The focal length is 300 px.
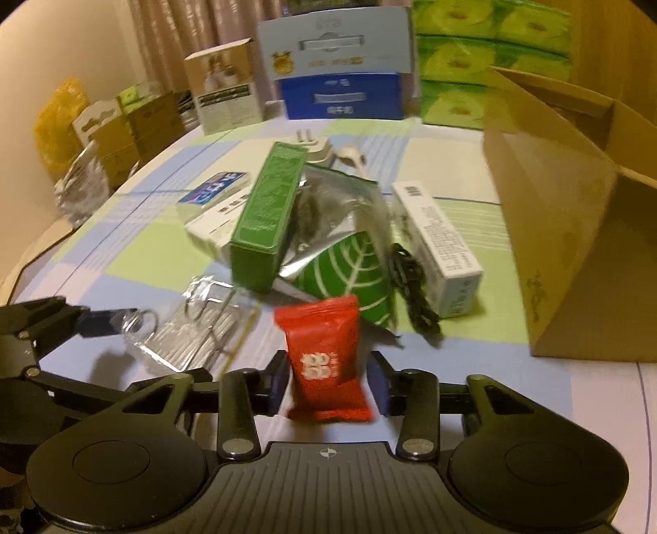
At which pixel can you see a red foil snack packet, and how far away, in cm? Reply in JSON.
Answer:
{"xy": [324, 358], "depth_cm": 13.3}

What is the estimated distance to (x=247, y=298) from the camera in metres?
0.23

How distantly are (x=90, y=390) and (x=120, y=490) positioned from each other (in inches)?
3.61

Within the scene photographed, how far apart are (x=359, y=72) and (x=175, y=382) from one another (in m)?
0.54

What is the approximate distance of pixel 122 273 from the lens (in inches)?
10.94

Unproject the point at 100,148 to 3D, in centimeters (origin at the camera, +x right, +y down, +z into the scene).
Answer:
(-94.6, -56.3, 93.0)

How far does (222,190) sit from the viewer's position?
31.0 cm

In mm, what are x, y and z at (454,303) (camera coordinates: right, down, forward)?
(81, 13, 185)

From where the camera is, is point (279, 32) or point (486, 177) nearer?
point (486, 177)

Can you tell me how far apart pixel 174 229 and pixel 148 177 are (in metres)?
0.24

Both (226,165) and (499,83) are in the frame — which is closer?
(499,83)

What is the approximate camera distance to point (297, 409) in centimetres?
14.9

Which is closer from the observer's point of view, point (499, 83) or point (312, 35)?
point (499, 83)

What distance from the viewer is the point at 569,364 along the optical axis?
150 mm

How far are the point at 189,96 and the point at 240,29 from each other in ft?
1.45

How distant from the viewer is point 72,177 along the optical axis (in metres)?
0.81

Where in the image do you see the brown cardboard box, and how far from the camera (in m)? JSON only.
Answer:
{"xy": [566, 246], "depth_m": 0.124}

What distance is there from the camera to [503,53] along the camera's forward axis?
31.0 centimetres

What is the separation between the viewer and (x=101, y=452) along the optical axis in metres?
0.04
